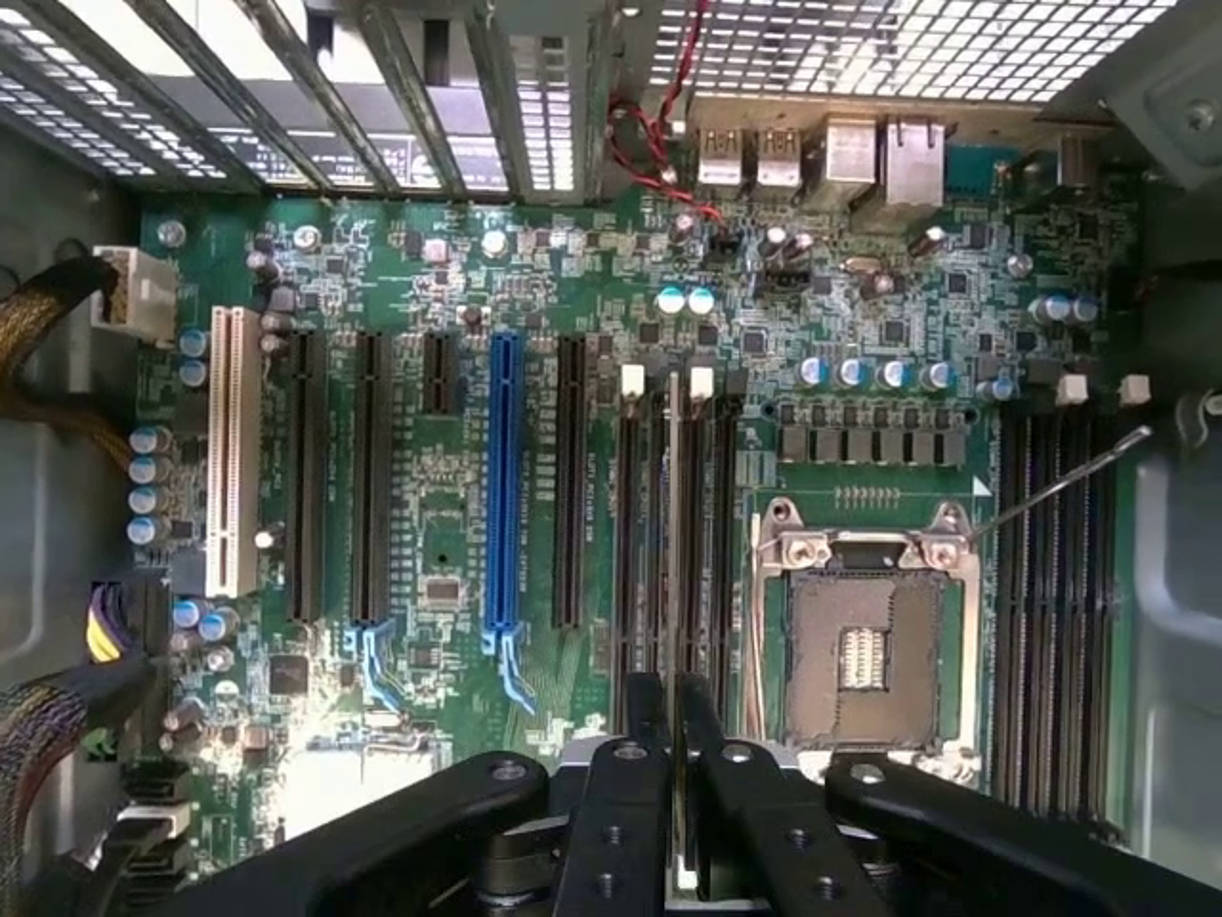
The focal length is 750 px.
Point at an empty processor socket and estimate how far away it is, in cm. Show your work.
Pixel: (862, 640)
Opposite edges: (791, 661), (936, 661)
Span in the image = 936 − 791 = 145 px
Actual span ≈ 4.8 cm
Distance = focal length × actual span ÷ span in the image = 750 × 4.8 ÷ 145 = 24.8 cm
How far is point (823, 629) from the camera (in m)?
0.24
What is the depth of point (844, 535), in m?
0.24
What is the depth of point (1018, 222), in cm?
24.4
